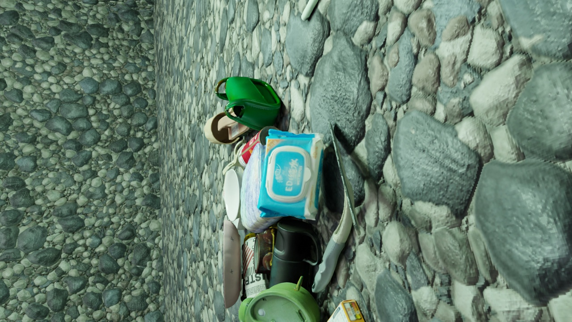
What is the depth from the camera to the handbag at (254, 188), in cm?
76.6
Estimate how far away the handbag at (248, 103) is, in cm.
83.7
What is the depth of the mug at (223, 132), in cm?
109.0
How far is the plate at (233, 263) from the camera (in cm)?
91.8
